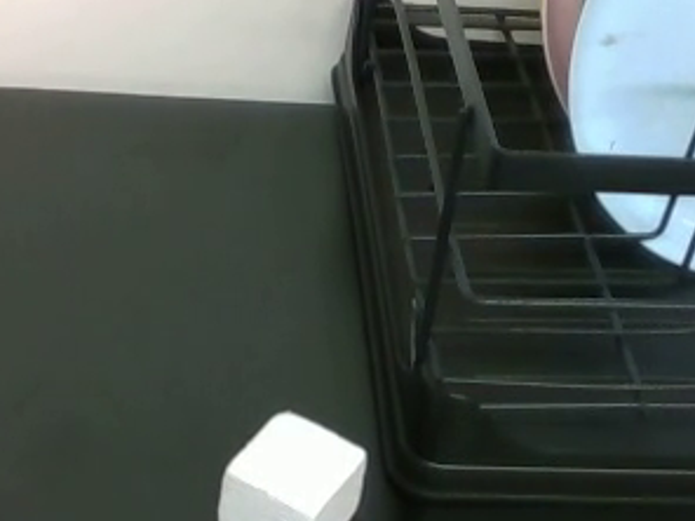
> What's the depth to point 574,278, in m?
0.573
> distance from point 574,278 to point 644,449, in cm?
10.9
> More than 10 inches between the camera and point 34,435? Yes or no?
yes
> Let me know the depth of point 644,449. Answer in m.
0.480
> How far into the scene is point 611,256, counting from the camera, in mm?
586
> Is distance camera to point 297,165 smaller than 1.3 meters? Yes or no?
yes
